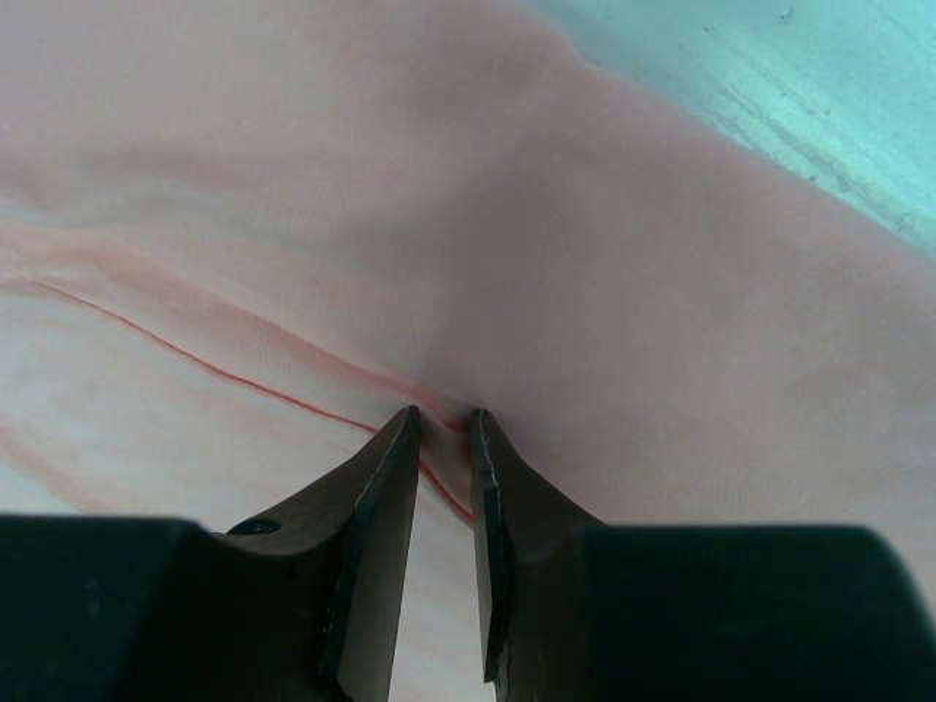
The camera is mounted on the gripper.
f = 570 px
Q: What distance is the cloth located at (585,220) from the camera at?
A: approx. 0.114 m
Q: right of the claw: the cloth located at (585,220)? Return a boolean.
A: true
